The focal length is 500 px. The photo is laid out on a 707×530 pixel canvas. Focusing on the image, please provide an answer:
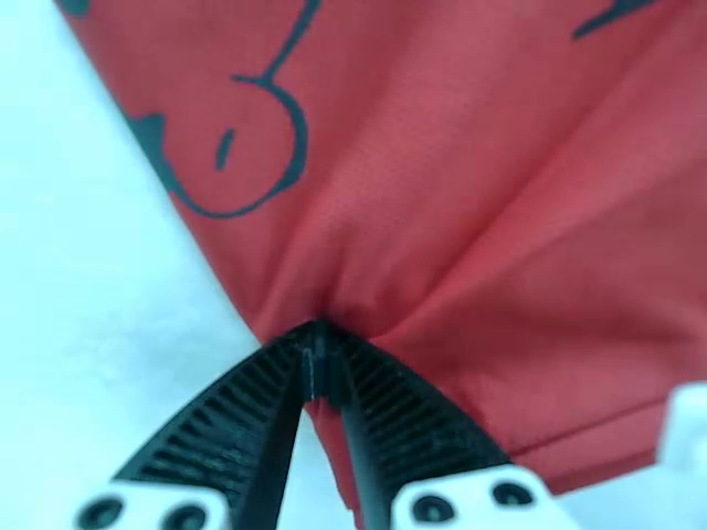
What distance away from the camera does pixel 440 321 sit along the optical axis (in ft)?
0.420

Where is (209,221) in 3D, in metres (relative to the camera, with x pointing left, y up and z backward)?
(0.035, 0.011, -0.120)

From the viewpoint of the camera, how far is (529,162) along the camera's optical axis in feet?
0.390

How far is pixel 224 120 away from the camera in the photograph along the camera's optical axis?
0.373 feet

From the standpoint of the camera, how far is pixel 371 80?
112 millimetres

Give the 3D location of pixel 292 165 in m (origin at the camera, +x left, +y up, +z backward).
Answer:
(0.014, 0.024, -0.117)

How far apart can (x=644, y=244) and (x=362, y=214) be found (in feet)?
0.222

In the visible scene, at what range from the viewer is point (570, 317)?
12.6 centimetres

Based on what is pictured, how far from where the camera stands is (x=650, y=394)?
132mm

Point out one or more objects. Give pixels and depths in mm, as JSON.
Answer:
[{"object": "dark line drawing", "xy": [225, 150], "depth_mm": 115}]

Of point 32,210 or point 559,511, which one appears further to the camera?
point 32,210

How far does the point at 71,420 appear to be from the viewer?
0.135m

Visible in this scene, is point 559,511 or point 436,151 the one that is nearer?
point 559,511

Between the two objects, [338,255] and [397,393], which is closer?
[397,393]

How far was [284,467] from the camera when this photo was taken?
0.345 feet

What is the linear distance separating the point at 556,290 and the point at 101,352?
11.5 centimetres

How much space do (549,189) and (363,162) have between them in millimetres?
45

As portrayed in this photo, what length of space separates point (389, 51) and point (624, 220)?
2.64 inches
